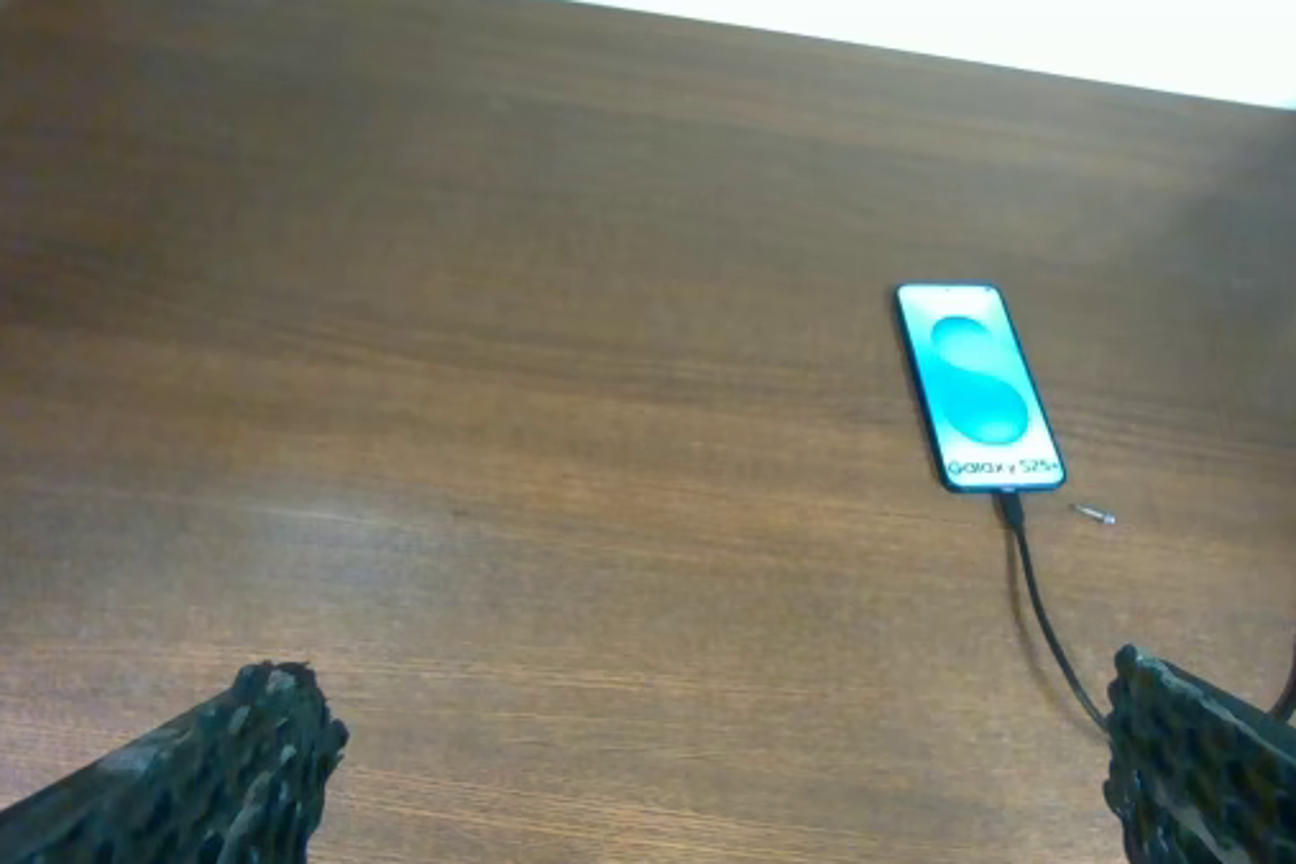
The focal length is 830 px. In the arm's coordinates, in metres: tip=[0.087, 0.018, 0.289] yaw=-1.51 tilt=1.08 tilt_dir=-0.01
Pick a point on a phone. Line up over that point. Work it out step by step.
Phone: pixel (977, 394)
Spot straight below the gripper: below the image
Gap right in the image ≈ 0.194 m
Gap up in the image ≈ 0.280 m
Image right, in the arm's axes = (cos(yaw), sin(yaw)) = (cos(-1.51), sin(-1.51)) = (0.061, -0.998)
Image up, in the arm's axes = (-sin(yaw), cos(yaw)) = (0.998, 0.061)
Move = gap right · image right + gap up · image up = 0.194 · (0.061, -0.998) + 0.280 · (0.998, 0.061) = (0.291, -0.177) m
Goal = tip + move = (0.087, 0.018) + (0.291, -0.177) = (0.378, -0.159) m
Distance to move = √(0.291² + (-0.177)²) = 0.341 m
Lined up to begin with (within 0.02 m)? 0.341 ≥ 0.02, so no
